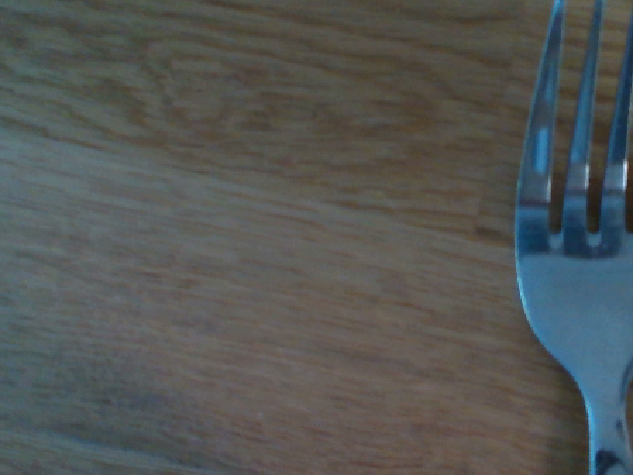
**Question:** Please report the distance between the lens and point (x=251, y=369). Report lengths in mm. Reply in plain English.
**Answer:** Estimated at 163 mm.

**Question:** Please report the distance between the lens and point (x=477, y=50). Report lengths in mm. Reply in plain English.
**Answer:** Estimated at 169 mm.

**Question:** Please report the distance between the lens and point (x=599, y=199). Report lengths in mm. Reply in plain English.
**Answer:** Estimated at 162 mm.

